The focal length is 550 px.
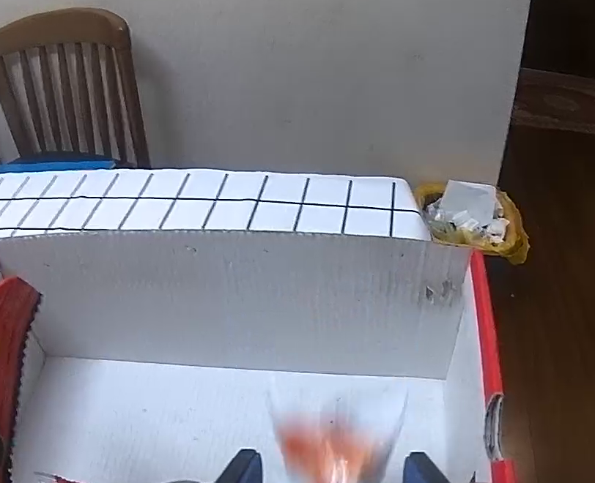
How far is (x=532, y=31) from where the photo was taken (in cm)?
231.9

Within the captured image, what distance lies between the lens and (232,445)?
0.945ft

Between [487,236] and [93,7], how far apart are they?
963 mm

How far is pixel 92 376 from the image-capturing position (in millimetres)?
327

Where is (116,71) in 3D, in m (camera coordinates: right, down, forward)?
(-0.368, -0.357, 1.041)

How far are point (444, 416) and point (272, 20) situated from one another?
0.933 meters

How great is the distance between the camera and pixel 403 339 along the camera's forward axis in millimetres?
293

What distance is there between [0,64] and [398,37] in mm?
874

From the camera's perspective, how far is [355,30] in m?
1.033

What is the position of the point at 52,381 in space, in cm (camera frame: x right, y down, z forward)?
(-16.3, 8.6, 32.5)

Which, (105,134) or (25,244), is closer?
(25,244)

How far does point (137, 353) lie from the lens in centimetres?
32.8

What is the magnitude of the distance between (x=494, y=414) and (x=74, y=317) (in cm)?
24.6

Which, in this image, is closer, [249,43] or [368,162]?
[249,43]

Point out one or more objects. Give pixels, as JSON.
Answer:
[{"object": "blurred clear packet", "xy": [335, 482]}]

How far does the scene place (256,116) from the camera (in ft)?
3.870

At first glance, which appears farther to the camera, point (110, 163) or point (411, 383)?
point (110, 163)

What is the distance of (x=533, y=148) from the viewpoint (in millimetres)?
1942
